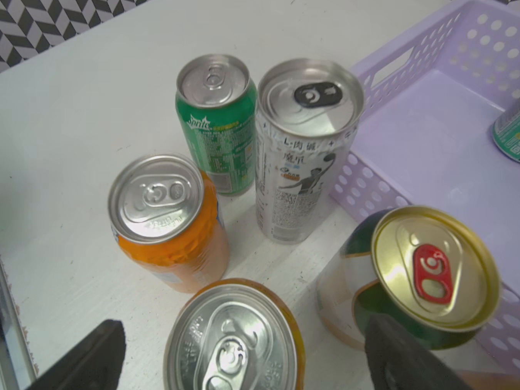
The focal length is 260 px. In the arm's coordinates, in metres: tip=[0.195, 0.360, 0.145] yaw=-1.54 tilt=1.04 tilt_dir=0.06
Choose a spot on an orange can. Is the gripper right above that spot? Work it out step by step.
Orange can: at (233, 340)
Where the gripper would land: (241, 331)
Gap right in the image ≈ -0.004 m
Gap up in the image ≈ -0.003 m
Image right, in the arm's axes = (cos(yaw), sin(yaw)) = (cos(-1.54), sin(-1.54)) = (0.031, -1.000)
Image up, in the arm's axes = (-sin(yaw), cos(yaw)) = (1.000, 0.031)
Move = gap right * image right + gap up * image up = -0.004 * (0.031, -1.000) + (-0.003) * (1.000, 0.031) = (-0.003, 0.004) m
Target = tip + move = (0.195, 0.360) + (-0.003, 0.004) = (0.192, 0.364) m
Distance to move = sqrt((-0.003)^2 + 0.004^2) = 0.005 m
Lined up (within 0.02 m)? 0.005 < 0.02, so yes
